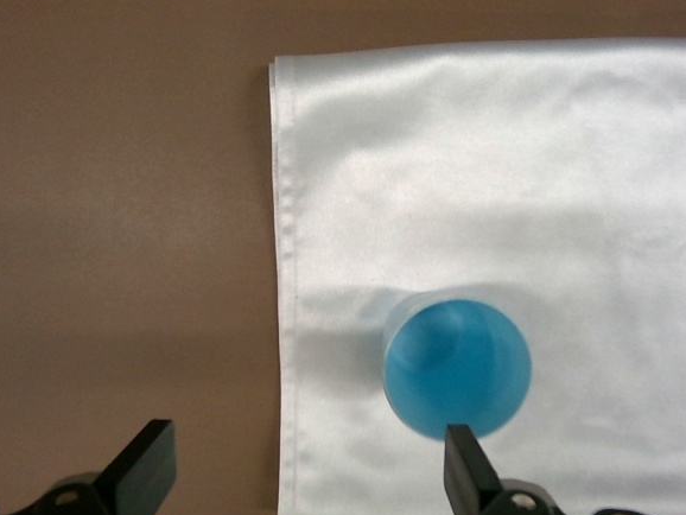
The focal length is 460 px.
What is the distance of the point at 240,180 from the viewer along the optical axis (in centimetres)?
30.6

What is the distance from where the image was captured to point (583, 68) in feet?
0.976

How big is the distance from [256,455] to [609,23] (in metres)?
0.376

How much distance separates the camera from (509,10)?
0.305 meters

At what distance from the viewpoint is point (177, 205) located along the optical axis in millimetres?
305

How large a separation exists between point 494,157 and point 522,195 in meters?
0.032

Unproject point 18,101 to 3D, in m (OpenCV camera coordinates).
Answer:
(-0.211, -0.102, 0.298)

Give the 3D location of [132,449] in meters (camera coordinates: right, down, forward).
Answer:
(-0.059, 0.053, 0.125)

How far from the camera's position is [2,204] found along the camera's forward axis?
0.302m

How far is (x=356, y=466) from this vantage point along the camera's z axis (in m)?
0.310

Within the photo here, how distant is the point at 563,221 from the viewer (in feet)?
1.018

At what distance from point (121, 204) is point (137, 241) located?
0.086 feet

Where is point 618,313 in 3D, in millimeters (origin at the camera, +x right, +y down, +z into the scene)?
(190, 39, 315)

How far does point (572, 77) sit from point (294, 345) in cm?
25.2

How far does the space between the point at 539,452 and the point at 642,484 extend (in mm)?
78

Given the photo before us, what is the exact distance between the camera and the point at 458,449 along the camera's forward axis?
0.432ft

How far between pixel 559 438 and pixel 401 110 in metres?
0.248

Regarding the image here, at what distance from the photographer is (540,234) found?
12.22 inches
